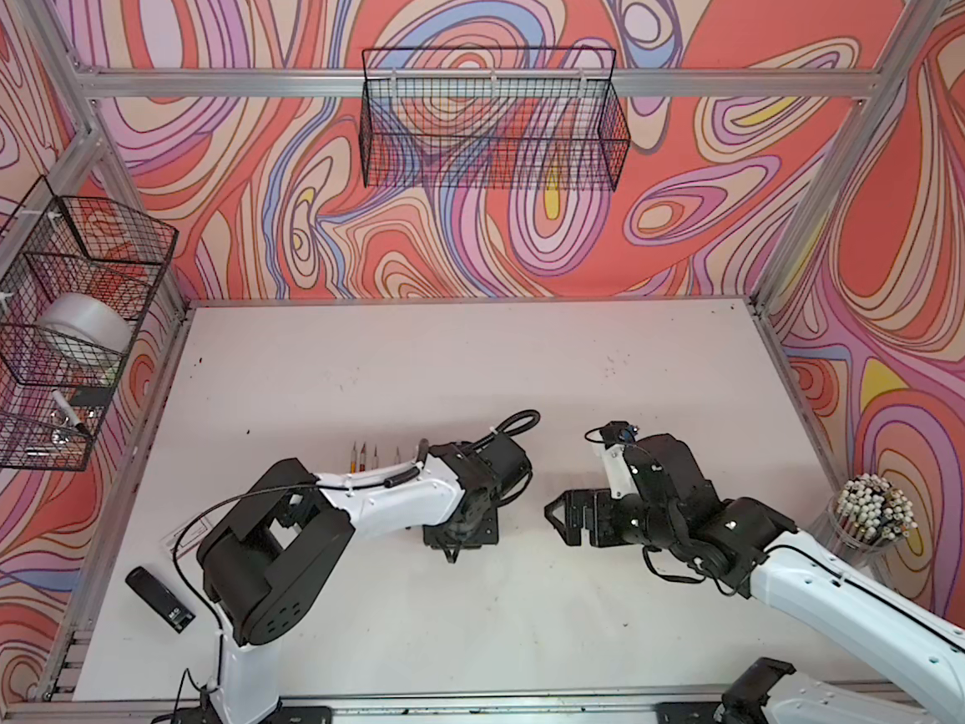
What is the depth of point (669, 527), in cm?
64.2
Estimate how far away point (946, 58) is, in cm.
82.7
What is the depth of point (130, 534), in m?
0.936
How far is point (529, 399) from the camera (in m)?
1.090
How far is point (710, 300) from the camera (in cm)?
127.3
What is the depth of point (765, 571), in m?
0.539
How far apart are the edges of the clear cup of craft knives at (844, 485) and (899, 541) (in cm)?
8.1
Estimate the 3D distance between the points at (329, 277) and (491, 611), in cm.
69.9
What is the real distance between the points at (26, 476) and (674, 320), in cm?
111.1
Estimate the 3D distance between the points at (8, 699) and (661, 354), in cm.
111.6
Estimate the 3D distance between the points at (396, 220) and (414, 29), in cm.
33.3
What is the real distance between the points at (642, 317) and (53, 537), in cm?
108.1
